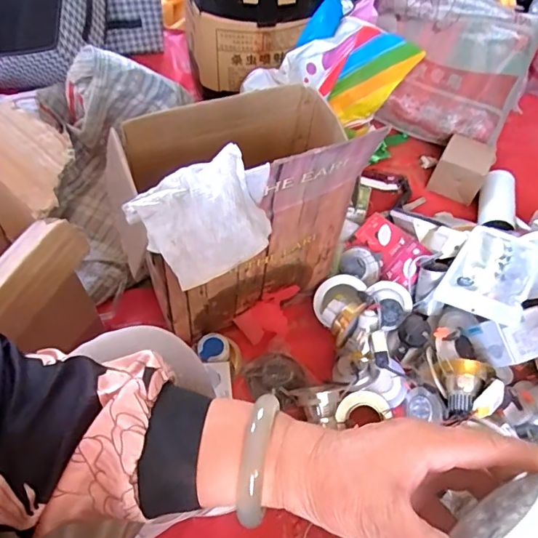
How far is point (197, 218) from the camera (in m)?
0.466
